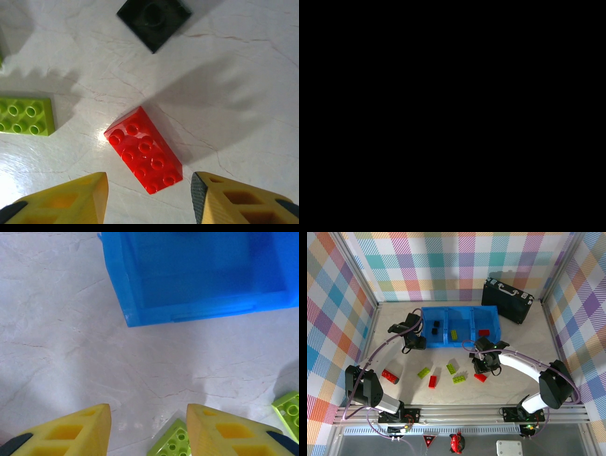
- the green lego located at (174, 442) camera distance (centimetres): 21.1
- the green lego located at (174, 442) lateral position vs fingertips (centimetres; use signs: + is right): +3.1
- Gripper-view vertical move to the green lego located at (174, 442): down
